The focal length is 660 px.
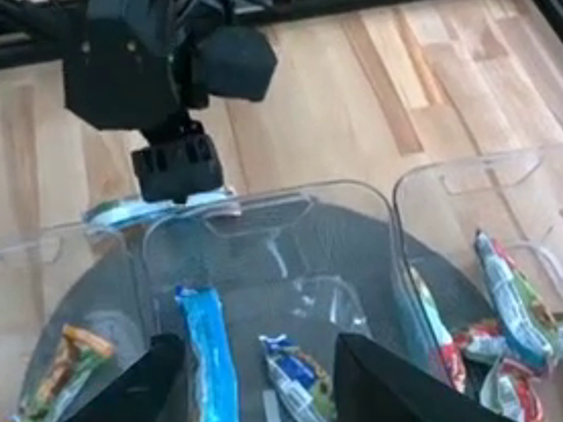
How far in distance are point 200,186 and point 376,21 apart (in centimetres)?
37.4

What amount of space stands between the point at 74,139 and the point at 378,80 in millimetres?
303

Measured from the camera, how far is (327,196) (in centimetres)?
59.3

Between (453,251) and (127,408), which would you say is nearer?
(127,408)

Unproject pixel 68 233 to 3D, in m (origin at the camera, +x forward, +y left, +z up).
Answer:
(0.560, 0.185, -0.019)

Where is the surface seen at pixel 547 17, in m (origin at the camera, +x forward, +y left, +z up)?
(0.738, -0.274, 0.200)

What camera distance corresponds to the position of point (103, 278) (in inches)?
20.90

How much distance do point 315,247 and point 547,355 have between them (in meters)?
0.190

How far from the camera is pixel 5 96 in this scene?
2.144ft

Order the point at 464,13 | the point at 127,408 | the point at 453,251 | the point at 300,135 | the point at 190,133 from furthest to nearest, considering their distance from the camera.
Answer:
the point at 464,13
the point at 300,135
the point at 453,251
the point at 190,133
the point at 127,408

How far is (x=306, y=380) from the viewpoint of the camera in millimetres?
469

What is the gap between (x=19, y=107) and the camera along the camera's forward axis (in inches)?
25.46

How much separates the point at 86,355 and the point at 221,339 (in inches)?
3.90

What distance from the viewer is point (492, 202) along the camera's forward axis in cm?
59.4

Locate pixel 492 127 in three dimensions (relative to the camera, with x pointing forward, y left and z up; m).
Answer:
(0.648, -0.194, 0.077)

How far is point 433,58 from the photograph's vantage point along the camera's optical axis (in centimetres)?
70.3

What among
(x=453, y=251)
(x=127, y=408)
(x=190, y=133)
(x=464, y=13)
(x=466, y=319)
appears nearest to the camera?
(x=127, y=408)

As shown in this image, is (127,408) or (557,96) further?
(557,96)

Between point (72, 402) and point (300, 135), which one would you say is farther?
point (300, 135)

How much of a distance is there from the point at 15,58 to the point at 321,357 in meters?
0.441

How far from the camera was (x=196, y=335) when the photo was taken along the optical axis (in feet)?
1.573

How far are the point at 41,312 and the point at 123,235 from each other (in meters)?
0.093

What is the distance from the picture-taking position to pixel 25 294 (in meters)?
0.523
